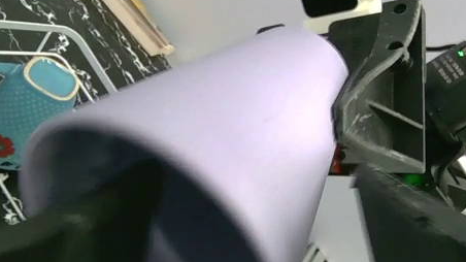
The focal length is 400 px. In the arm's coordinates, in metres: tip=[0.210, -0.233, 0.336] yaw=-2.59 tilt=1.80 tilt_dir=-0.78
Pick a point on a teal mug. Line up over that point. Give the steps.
Teal mug: pixel (30, 101)
Spot straight below the gripper: (258, 172)
Gap right in the image ≈ -0.089 m
Gap up in the image ≈ 0.207 m
Image right, in the arm's axes = (cos(yaw), sin(yaw)) = (cos(-2.59), sin(-2.59)) = (-0.852, -0.524)
Image up, in the arm's axes = (-sin(yaw), cos(yaw)) = (0.524, -0.852)
Move = gap right × image right + gap up × image up = -0.089 × (-0.852, -0.524) + 0.207 × (0.524, -0.852) = (0.184, -0.130) m
Target = tip + move = (0.210, -0.233) + (0.184, -0.130) = (0.394, -0.363) m
Length of the move = √(0.184² + (-0.130)²) = 0.225 m
Lined up before moving (within 0.02 m)? 0.225 ≥ 0.02, so no
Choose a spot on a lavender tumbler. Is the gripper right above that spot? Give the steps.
Lavender tumbler: pixel (232, 128)
Spot straight below the gripper: (258, 172)
Gap right in the image ≈ -0.030 m
Gap up in the image ≈ -0.025 m (measured parallel to the ground, though from here the point appears above the landing spot)
Image right, in the arm's axes = (cos(yaw), sin(yaw)) = (cos(-2.59), sin(-2.59)) = (-0.852, -0.524)
Image up, in the arm's axes = (-sin(yaw), cos(yaw)) = (0.524, -0.852)
Move = gap right × image right + gap up × image up = -0.030 × (-0.852, -0.524) + (-0.025) × (0.524, -0.852) = (0.012, 0.037) m
Target = tip + move = (0.210, -0.233) + (0.012, 0.037) = (0.222, -0.196) m
Length of the move = √(0.012² + 0.037²) = 0.039 m
Lined up (within 0.02 m)? 0.039 ≥ 0.02, so no
